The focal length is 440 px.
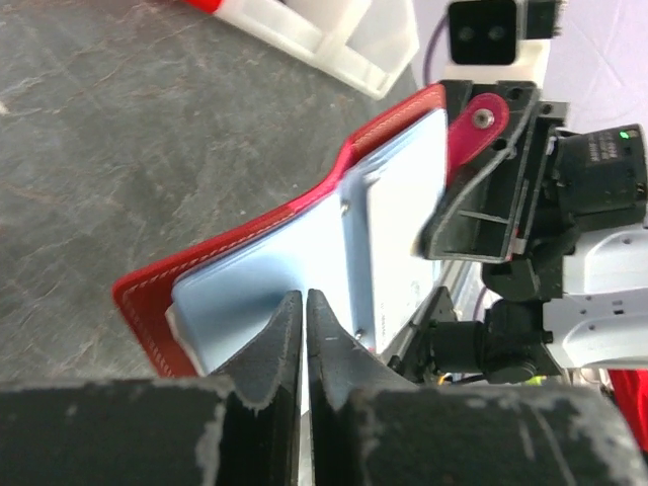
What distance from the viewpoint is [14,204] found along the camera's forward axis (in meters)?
0.196

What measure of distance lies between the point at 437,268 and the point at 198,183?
6.44 inches

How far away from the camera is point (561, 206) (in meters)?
0.318

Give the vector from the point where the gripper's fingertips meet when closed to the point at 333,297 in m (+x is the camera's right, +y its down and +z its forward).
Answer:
(0.010, 0.002, 0.017)

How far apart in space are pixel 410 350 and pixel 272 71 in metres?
0.335

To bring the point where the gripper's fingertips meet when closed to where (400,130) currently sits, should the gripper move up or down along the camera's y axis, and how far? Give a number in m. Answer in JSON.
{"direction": "up", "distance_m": 0.064}

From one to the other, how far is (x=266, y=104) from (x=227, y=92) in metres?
0.044

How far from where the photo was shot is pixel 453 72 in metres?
0.280

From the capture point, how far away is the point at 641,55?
22.59 inches

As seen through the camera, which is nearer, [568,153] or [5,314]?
[5,314]

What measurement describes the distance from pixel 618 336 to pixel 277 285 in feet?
1.314

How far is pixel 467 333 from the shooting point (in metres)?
0.515

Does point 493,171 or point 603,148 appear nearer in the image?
point 493,171

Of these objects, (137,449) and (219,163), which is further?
(219,163)

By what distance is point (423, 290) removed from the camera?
8.70 inches

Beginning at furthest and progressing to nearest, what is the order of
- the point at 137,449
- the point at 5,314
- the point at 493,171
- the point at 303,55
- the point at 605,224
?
the point at 303,55, the point at 605,224, the point at 493,171, the point at 5,314, the point at 137,449

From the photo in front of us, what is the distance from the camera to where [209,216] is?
292 mm

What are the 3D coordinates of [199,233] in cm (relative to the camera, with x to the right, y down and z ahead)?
(-8.1, -0.6, 28.4)

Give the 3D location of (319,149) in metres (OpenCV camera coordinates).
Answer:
(-0.005, -0.090, 0.420)

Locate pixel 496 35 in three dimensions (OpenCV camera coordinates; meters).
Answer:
(0.101, -0.121, 0.258)

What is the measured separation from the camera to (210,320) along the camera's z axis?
4.84 inches

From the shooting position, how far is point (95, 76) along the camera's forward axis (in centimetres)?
23.9

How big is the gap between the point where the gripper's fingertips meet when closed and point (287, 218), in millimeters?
30

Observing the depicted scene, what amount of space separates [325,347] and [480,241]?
182 mm

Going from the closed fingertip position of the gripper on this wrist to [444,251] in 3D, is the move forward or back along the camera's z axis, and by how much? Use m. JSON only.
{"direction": "forward", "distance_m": 0.064}

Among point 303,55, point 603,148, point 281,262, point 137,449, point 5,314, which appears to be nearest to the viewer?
point 137,449

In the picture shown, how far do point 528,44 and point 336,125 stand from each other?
22.3cm
